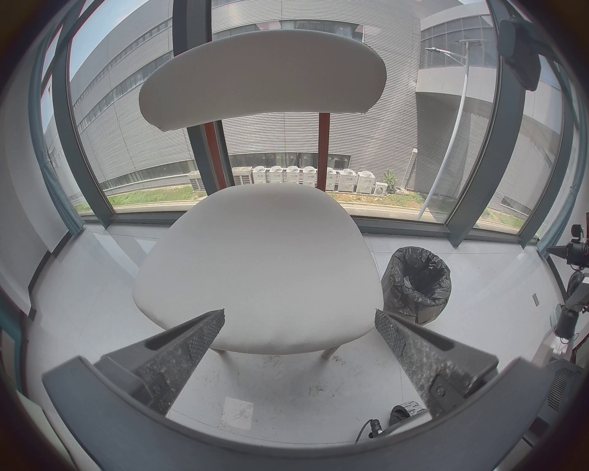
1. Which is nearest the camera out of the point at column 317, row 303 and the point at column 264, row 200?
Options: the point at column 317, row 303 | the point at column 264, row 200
the point at column 317, row 303
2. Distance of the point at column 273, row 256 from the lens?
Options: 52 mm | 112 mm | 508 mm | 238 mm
238 mm
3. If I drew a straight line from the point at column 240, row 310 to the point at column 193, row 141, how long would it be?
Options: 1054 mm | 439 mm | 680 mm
680 mm
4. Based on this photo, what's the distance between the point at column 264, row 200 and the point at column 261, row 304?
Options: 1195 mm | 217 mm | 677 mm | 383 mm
217 mm
